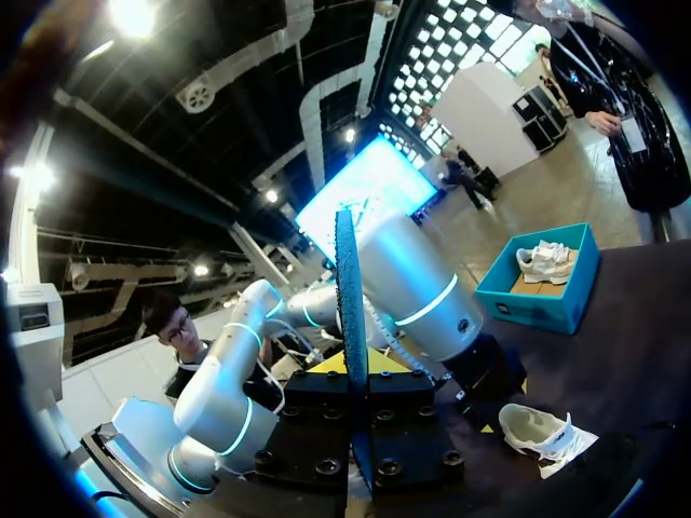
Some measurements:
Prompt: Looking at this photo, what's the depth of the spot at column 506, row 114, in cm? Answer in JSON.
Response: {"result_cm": 364.6}

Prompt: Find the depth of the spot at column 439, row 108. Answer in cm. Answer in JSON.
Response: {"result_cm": 490.2}

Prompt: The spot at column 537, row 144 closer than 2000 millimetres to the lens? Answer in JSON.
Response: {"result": false}

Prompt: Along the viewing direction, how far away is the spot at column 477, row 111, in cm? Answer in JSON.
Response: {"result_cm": 412.3}

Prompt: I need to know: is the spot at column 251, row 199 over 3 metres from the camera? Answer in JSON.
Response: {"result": true}

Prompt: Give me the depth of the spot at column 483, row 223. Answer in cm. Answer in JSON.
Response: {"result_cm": 378.9}

